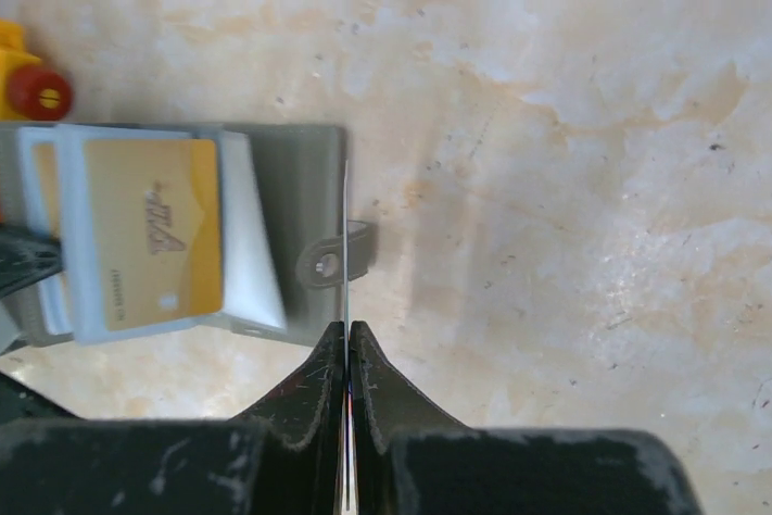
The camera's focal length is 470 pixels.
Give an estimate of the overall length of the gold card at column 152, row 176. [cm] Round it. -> 8 cm
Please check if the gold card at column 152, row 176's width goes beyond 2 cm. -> Yep
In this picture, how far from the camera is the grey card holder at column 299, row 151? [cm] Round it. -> 22 cm
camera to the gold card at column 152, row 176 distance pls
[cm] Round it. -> 20 cm
